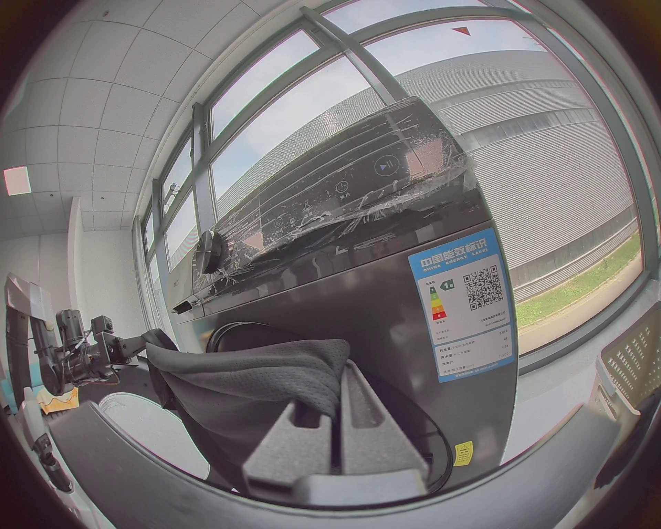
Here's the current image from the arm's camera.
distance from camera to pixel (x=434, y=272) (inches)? About 4.5 in
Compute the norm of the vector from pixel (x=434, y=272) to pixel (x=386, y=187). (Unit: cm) About 6.7 cm
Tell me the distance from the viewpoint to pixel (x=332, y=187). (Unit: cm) About 13.5 cm
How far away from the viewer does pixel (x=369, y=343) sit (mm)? About 140 mm
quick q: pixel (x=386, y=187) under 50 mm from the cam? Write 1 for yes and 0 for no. 0
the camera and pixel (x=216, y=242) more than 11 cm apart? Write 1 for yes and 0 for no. 1
